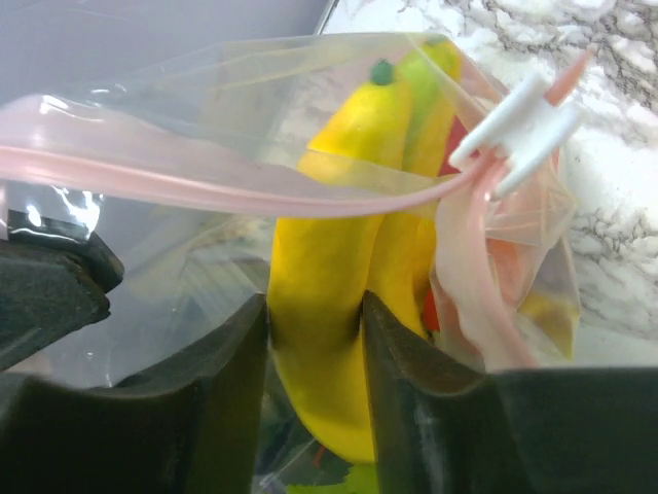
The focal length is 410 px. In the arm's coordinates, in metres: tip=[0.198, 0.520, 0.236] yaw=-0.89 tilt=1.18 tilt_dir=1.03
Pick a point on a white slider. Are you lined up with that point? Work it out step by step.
White slider: at (524, 128)
Going straight down, the gripper lands at: (500, 311)
Offset right in the image ≈ 0.076 m
Offset up in the image ≈ 0.045 m
Image right, in the arm's axes = (cos(yaw), sin(yaw)) = (cos(-0.89), sin(-0.89)) = (0.629, -0.777)
Image up, in the arm's axes = (-sin(yaw), cos(yaw)) = (0.777, 0.629)
Move = offset right * image right + offset up * image up = 0.076 * (0.629, -0.777) + 0.045 * (0.777, 0.629) = (0.083, -0.031) m
New position = tip + move = (0.198, 0.520) + (0.083, -0.031) = (0.281, 0.489) m
Distance to move = sqrt(0.083^2 + (-0.031)^2) = 0.089 m
Lined up (within 0.02 m)? 0.089 >= 0.02, so no
